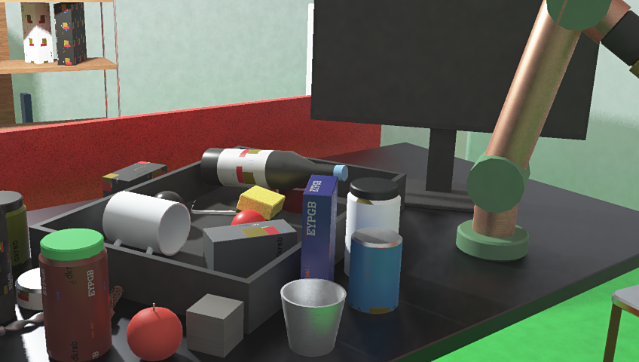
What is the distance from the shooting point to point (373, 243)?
3.376 feet

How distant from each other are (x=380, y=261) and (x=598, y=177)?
11.270ft

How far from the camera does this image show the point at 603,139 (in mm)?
4071

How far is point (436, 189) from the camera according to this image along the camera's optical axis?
5.223 ft

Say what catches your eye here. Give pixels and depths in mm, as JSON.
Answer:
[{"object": "block", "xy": [215, 325], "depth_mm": 926}, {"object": "bottle", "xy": [263, 169], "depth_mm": 1409}]

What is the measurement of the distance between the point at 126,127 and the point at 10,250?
52.7cm

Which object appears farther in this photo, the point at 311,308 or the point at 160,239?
the point at 160,239

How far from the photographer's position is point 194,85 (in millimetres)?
4835

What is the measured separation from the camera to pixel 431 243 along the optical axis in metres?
1.329

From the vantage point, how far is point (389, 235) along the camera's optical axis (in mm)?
1059

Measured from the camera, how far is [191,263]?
47.39 inches

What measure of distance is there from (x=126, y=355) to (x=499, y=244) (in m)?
0.645

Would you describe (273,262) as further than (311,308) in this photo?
Yes

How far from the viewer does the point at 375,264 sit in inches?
40.64

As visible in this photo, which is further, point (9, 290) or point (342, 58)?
point (342, 58)

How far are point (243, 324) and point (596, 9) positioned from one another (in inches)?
27.76

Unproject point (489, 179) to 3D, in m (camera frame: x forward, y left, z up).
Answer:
(1.233, -0.285, 0.003)

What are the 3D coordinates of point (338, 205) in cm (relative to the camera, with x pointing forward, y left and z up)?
(150.6, -3.9, -5.0)
